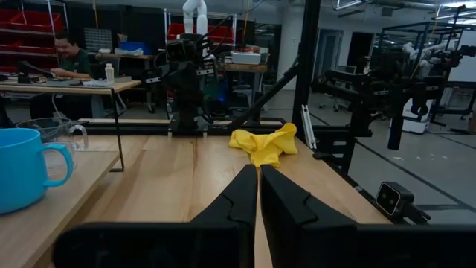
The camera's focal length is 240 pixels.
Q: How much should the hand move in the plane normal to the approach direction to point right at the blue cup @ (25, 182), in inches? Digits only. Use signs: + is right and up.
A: -11.4, -4.2
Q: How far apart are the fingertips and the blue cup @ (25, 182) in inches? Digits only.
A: 13.9
